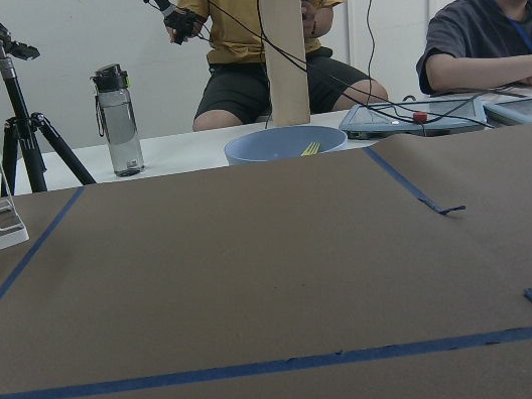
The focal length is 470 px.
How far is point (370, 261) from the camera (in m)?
0.378
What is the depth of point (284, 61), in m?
1.180
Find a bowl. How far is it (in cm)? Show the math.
Position in the image: (279, 142)
Endpoints: (224, 152), (345, 133)
Apparent size = sqrt((345 - 224)^2 + (152 - 133)^2) = 122 px
True size ≈ 19.8 cm
Depth = focal length * true size / apparent size = 470 * 19.8 / 122 = 76.3 cm
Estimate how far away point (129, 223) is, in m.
0.517
